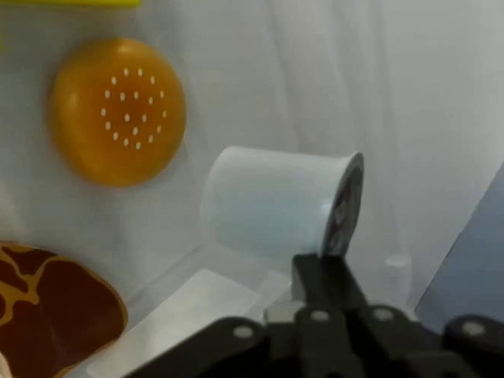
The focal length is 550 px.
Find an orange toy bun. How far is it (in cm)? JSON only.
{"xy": [118, 111], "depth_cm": 25.1}
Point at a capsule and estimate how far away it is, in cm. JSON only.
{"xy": [265, 202], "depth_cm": 17.9}
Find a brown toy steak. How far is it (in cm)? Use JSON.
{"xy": [39, 311], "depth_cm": 24.7}
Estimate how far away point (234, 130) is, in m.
0.331
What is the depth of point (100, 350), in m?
0.290
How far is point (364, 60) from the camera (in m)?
0.408
